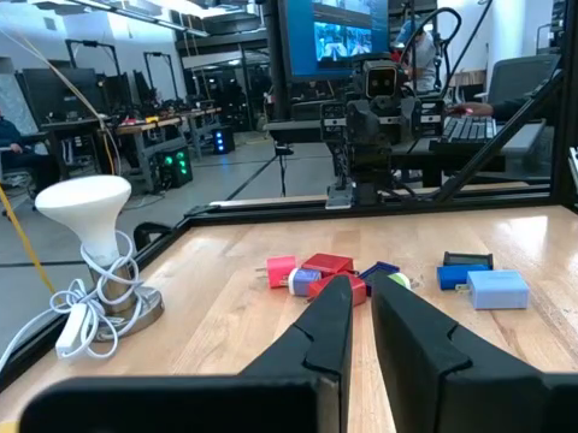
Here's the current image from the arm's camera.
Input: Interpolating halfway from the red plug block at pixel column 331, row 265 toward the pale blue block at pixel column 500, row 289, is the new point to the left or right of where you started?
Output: Right.
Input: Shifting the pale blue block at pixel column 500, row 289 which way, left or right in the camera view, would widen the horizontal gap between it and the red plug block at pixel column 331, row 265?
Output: Right.
